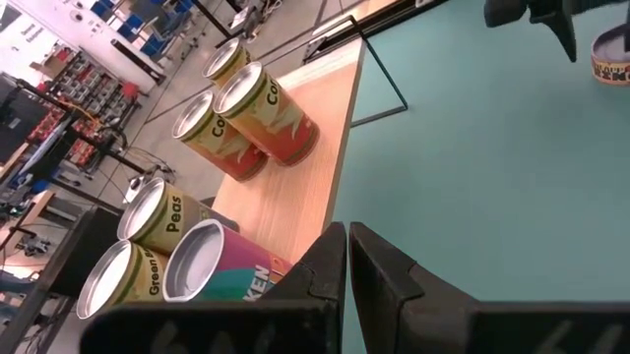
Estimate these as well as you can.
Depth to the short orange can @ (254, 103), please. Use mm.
304 millimeters

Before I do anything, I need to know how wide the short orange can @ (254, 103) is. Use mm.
61 millimeters

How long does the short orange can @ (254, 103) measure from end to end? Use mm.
115 millimeters

